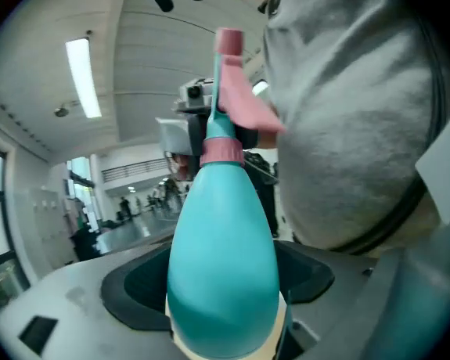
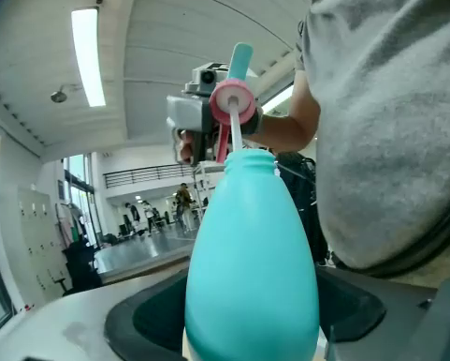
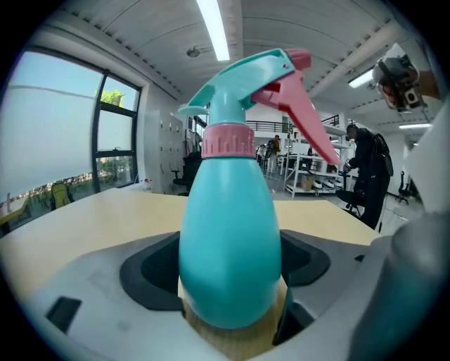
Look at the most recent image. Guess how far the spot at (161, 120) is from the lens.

1.77 m

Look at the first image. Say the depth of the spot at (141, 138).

2.65 m

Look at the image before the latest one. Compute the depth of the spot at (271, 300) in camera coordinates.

0.07 m

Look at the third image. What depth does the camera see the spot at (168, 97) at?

2.35 m

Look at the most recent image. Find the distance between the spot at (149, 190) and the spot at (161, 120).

1.43 m

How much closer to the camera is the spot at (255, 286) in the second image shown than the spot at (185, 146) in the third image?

3.23 m

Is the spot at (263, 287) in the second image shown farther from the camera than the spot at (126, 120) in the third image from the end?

no

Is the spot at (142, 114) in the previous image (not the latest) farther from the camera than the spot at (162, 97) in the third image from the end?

yes

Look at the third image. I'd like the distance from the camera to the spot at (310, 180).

2.20 m

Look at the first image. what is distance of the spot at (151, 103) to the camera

1.86 m

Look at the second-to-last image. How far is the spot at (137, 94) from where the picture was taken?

1.96 m

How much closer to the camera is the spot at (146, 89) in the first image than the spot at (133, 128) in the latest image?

0.26 m

